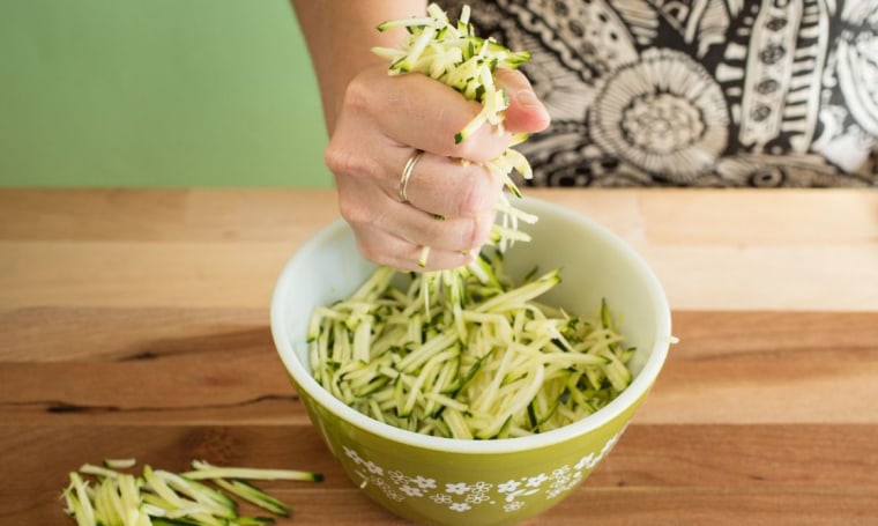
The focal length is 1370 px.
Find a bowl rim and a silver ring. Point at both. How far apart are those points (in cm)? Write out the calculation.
Bowl rim: at (458, 443), depth: about 54.3 cm
Silver ring: at (408, 175), depth: about 55.5 cm
Difference across the image: about 10.9 cm
Depth difference = 55.5 - 54.3 = 1.2 cm
Total distance = sqrt(difference across the image^2 + depth difference^2) = sqrt(10.9^2 + 1.2^2) = 11.0 cm
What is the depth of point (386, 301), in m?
0.66
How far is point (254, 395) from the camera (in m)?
0.69
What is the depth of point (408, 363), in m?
0.61
